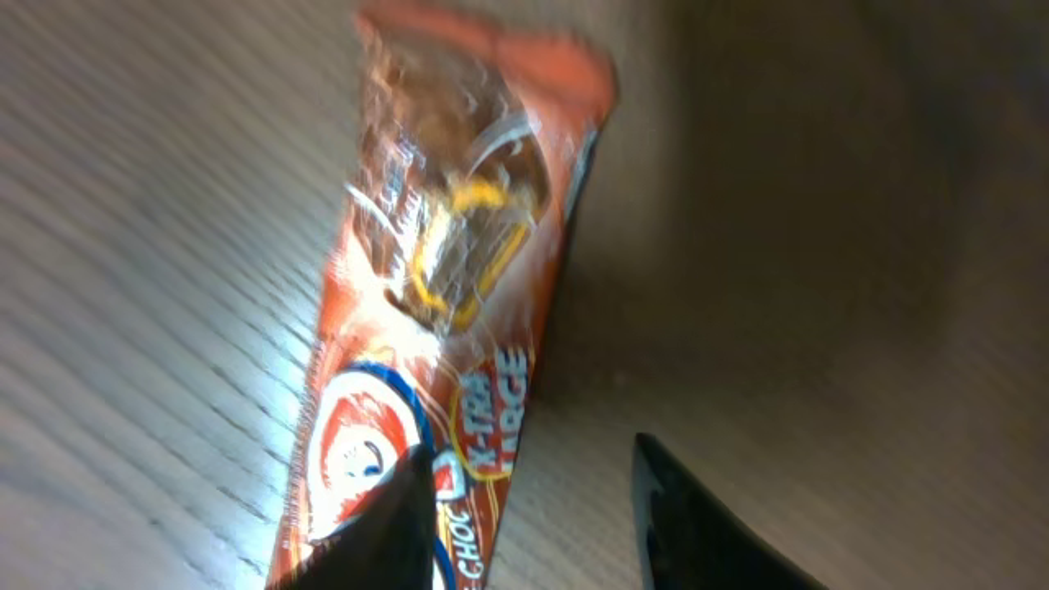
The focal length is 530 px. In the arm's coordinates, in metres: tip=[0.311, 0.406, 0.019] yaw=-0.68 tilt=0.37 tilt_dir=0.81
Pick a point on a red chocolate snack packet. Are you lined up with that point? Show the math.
Red chocolate snack packet: pixel (485, 104)
Going straight down, the gripper lands at: (517, 468)
Error right in the picture: about -0.006 m
Error up in the picture: about 0.070 m
Picture right, in the arm's axes = (cos(yaw), sin(yaw)) = (cos(-0.68), sin(-0.68)) = (0.778, -0.629)
Picture up, in the arm's axes = (-sin(yaw), cos(yaw)) = (0.629, 0.778)
Move = error right * picture right + error up * picture up = -0.006 * (0.778, -0.629) + 0.070 * (0.629, 0.778) = (0.039, 0.058) m
Goal = tip + move = (0.311, 0.406) + (0.039, 0.058) = (0.350, 0.464) m
Distance to move = sqrt(0.039^2 + 0.058^2) = 0.070 m
Lined up (within 0.02 m)? 0.070 >= 0.02, so no
